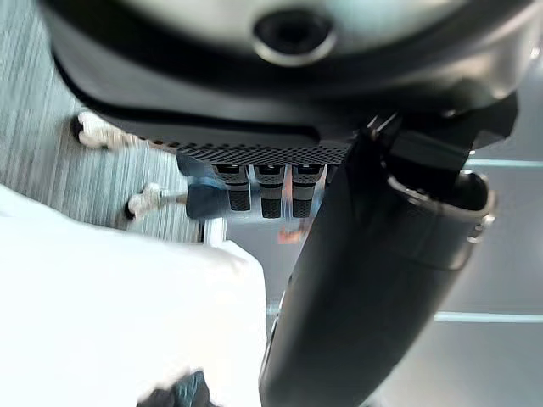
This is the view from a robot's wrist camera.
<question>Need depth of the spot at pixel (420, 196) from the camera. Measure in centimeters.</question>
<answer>5.7 centimeters</answer>
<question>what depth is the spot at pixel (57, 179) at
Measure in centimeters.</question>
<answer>73.5 centimeters</answer>
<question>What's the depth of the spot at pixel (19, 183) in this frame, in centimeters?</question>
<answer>64.2 centimeters</answer>
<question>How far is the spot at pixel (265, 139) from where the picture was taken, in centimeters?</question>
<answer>6.7 centimeters</answer>
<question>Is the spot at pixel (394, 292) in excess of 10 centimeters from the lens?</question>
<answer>Nope</answer>
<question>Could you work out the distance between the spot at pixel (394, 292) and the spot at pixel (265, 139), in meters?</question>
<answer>0.051 meters</answer>
